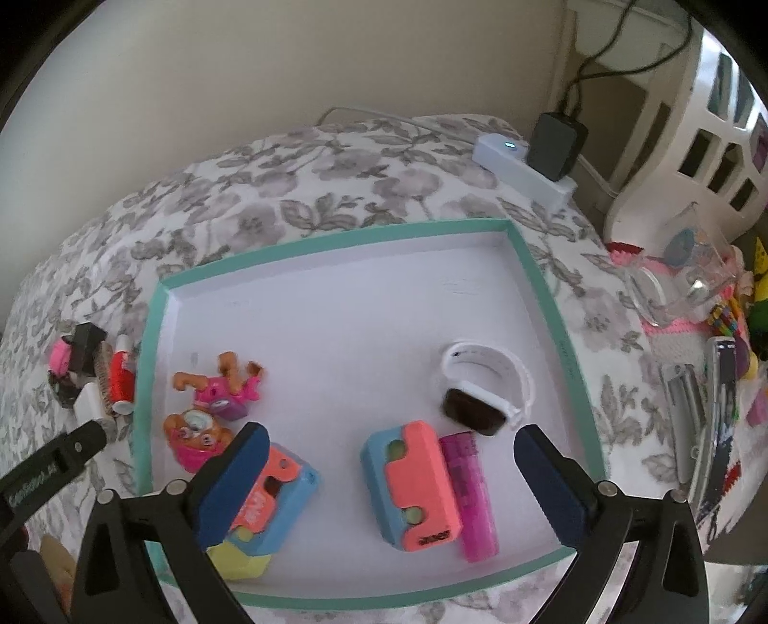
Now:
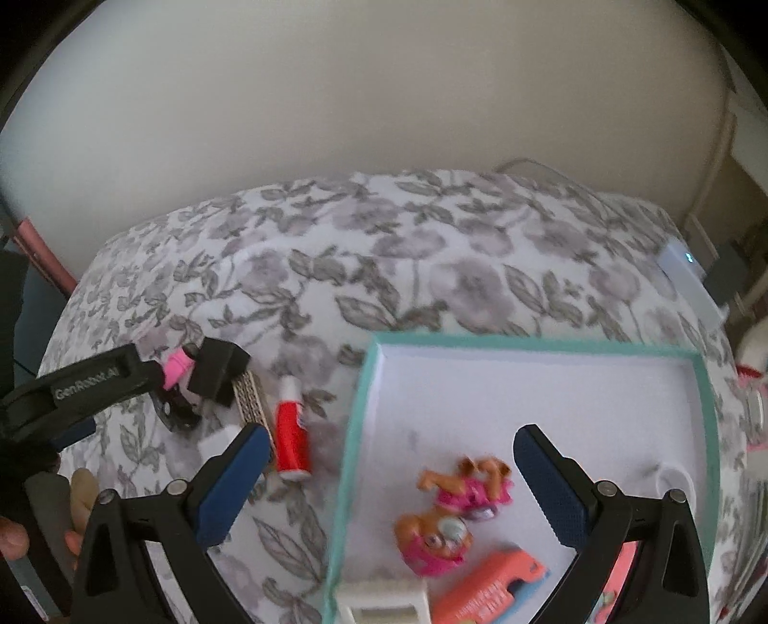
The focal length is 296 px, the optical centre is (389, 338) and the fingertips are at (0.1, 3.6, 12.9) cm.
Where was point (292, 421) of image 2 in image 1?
[118, 365]
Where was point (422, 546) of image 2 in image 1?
[178, 439]
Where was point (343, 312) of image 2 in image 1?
[160, 277]
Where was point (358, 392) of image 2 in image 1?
[147, 328]
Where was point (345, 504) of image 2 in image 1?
[144, 420]
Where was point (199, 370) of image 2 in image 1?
[74, 352]
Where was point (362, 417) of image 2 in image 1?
[155, 349]
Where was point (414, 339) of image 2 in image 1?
[185, 277]
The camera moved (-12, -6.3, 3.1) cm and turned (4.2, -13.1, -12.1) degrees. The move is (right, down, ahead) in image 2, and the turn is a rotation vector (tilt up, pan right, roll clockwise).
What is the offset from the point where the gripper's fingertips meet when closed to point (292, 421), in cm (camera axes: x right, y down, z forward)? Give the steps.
Same point in image 1: (118, 365)
Lens distortion: too large to triangulate
Estimated depth ≈ 18.7 cm
Right of the camera ≈ -6.5 cm
Down from the camera ≈ 5.6 cm
Offset = (right, down, depth) - fingertips = (-6.5, 5.6, 18.7) - (0.1, 3.6, 12.9) = (-6.6, 2.0, 5.8) cm
Would closing now pinch that exact spot? no
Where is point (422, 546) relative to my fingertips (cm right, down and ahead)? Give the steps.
Same point in image 1: (178, 439)
Lens distortion: too large to triangulate
Estimated depth ≈ 12.5 cm
Right of the camera ≈ 1.7 cm
Down from the camera ≈ 10.7 cm
Offset = (right, down, depth) - fingertips = (1.7, 10.7, 12.5) - (0.1, 3.6, 12.9) = (1.6, 7.1, -0.4) cm
Would closing now pinch that exact spot? no
